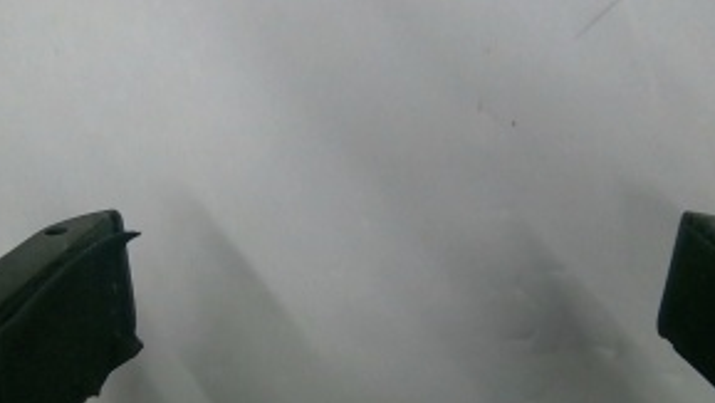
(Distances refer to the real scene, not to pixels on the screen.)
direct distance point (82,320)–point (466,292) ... 0.071 metres
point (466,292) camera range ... 0.111 metres
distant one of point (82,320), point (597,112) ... Point (597,112)
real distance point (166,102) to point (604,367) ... 0.108 metres
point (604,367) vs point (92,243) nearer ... Point (92,243)
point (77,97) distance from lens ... 0.117 metres
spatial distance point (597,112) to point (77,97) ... 0.114 metres
